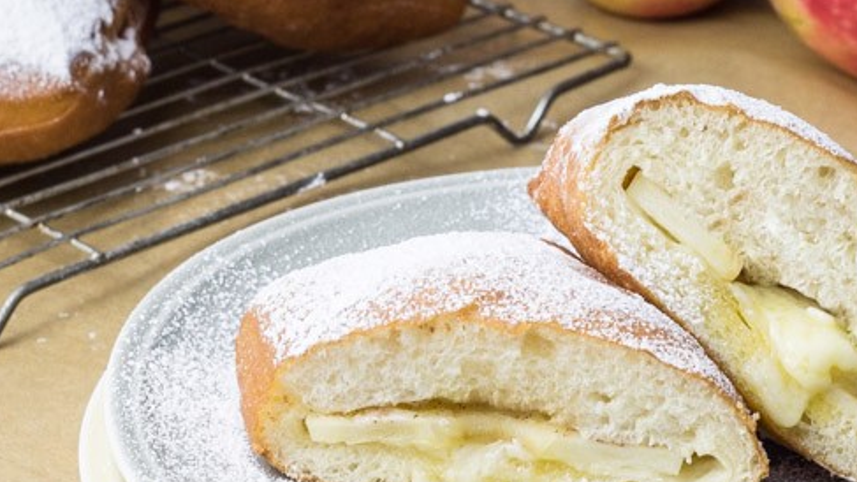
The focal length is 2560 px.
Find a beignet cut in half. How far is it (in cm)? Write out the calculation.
Location: (495, 391)
Edges: (241, 333), (764, 460)
Apparent size = sqrt((764 - 241)^2 + (460 - 333)^2) = 538 px
True size: about 11.0 cm
Depth = focal length * true size / apparent size = 2560 * 11.0 / 538 = 52.3 cm
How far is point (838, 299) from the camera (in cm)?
54.6
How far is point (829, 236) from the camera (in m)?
0.542
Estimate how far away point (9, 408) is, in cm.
61.6
